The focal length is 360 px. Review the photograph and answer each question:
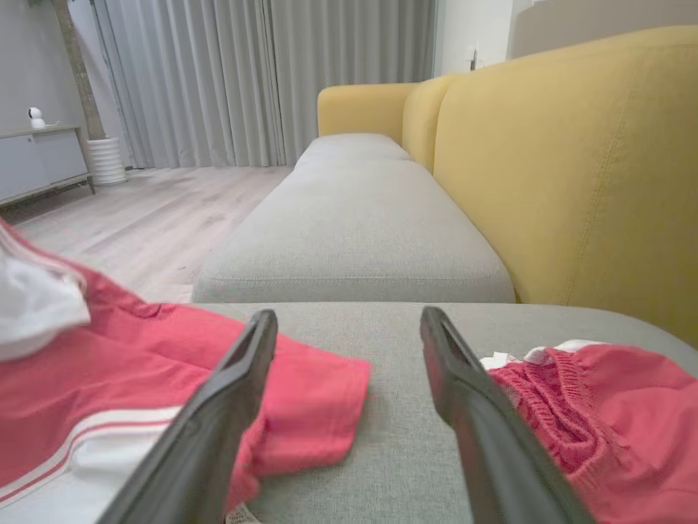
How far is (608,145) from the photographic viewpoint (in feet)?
1.53

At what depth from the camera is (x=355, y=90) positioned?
2.70 meters

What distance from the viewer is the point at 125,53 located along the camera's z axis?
334.1 centimetres

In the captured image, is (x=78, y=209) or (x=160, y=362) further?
(x=78, y=209)

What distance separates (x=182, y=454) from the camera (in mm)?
61

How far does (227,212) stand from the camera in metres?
2.17

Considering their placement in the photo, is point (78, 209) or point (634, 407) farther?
point (78, 209)

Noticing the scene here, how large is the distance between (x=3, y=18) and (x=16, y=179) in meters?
1.23

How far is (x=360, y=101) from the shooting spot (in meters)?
2.68

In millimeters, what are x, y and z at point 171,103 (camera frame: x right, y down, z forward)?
(-1709, -1523, 3519)

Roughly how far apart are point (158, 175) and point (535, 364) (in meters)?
3.81

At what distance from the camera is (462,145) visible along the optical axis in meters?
1.08

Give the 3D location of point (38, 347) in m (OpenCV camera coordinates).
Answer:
(-0.214, 0.058, 0.234)

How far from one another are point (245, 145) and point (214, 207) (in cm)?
161.6

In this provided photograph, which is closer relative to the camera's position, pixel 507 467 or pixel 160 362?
pixel 507 467

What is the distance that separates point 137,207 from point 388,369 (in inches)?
99.94

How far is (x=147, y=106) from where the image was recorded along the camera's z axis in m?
3.53

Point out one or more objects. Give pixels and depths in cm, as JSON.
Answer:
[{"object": "yellow backrest", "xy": [605, 167], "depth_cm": 47.1}, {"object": "garment", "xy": [97, 379], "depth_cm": 24.7}]
